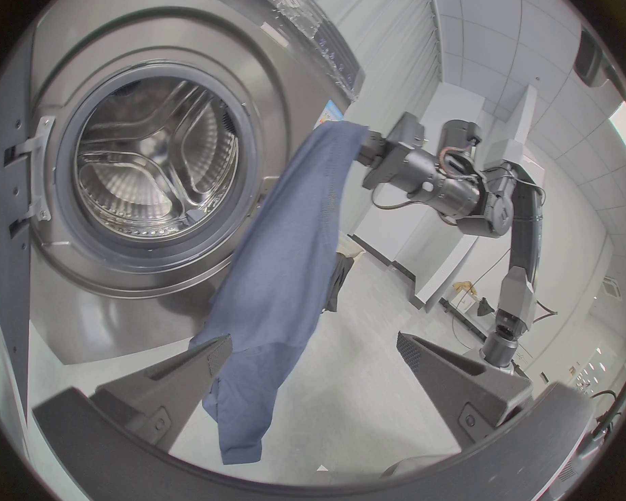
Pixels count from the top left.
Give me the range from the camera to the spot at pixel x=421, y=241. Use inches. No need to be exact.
91
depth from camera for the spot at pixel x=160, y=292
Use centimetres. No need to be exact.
29
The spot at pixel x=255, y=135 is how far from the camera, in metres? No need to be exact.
0.25
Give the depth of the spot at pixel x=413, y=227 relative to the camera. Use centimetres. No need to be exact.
222
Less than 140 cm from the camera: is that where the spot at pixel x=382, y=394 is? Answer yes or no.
Yes.
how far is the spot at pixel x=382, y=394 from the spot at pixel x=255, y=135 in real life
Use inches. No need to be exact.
38
